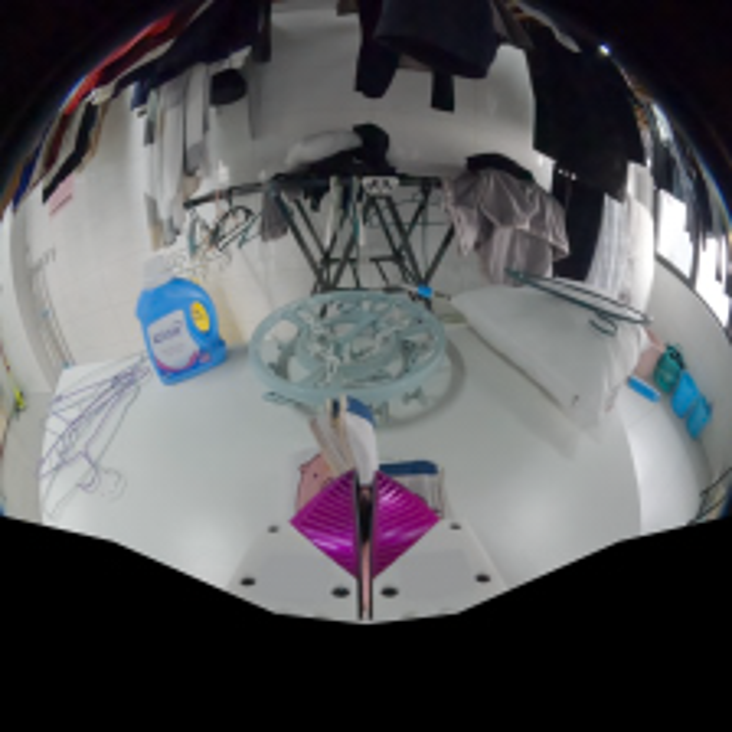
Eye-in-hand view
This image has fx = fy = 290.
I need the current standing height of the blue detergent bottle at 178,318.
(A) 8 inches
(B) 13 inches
A
